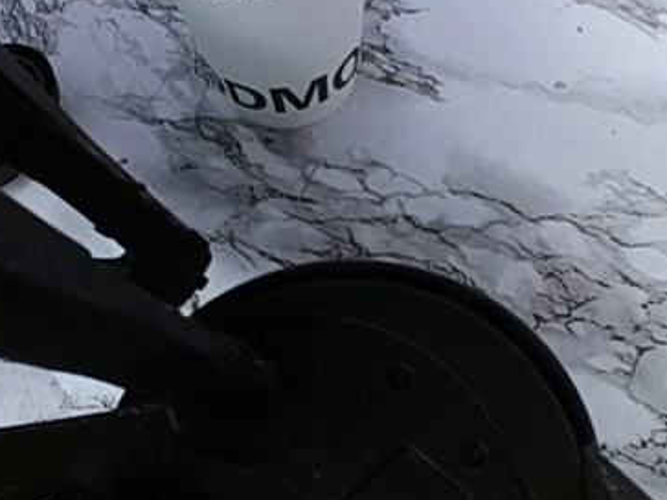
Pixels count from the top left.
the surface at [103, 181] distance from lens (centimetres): 10.1
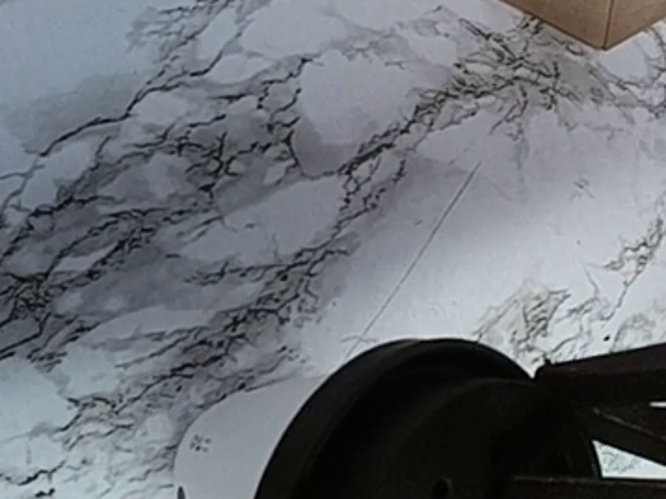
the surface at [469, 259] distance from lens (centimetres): 29.0
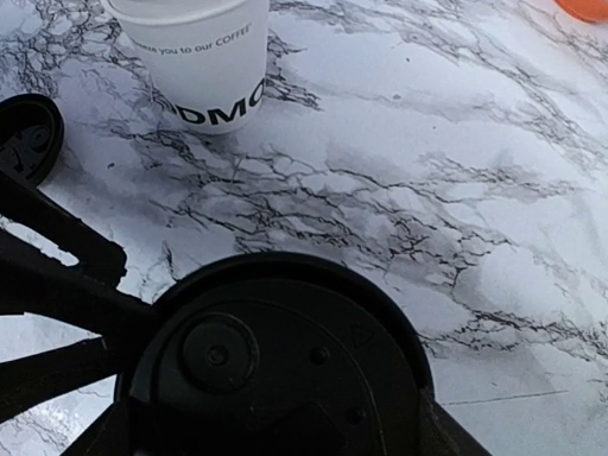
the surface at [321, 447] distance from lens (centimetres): 8.5
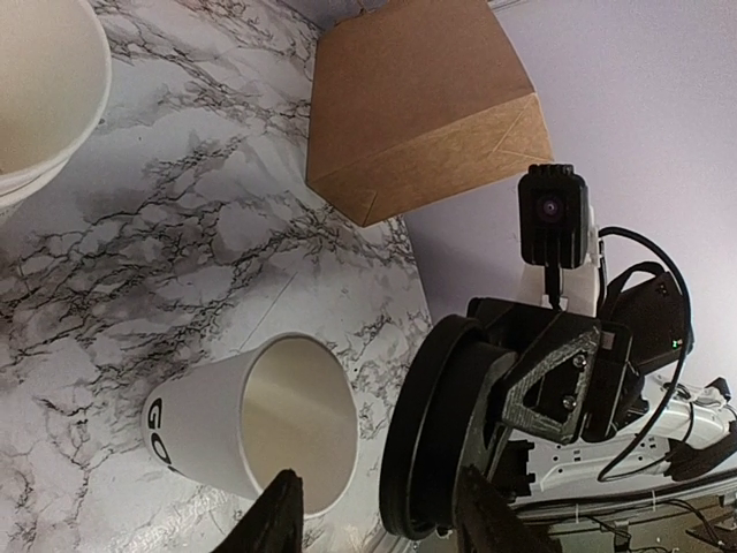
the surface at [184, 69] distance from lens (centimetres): 28.2
